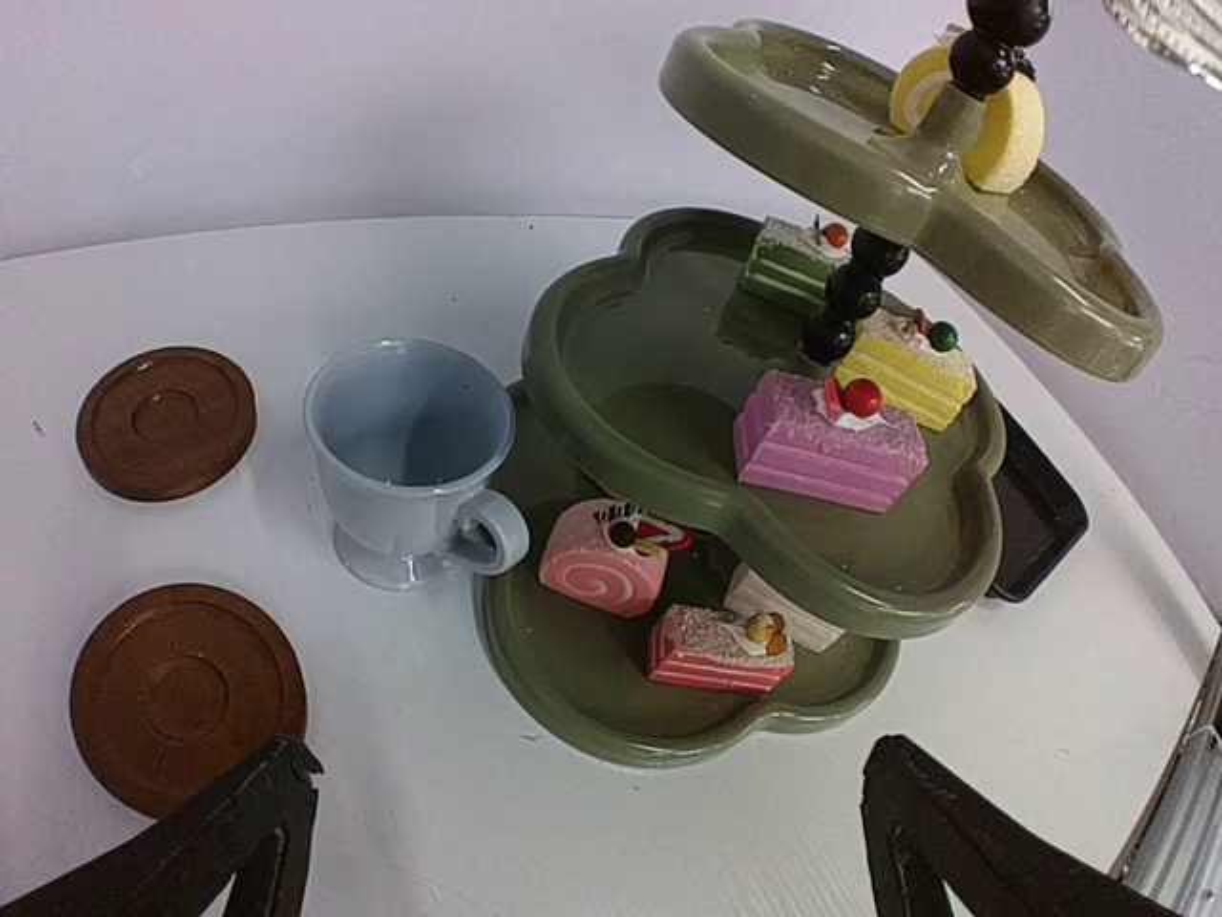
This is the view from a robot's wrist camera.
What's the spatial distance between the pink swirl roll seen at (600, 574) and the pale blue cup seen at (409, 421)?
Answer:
around 11.7 centimetres
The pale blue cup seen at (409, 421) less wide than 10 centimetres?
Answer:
yes
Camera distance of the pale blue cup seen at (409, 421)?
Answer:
around 30.0 centimetres
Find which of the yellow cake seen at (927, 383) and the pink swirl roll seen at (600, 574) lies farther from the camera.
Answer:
the pink swirl roll
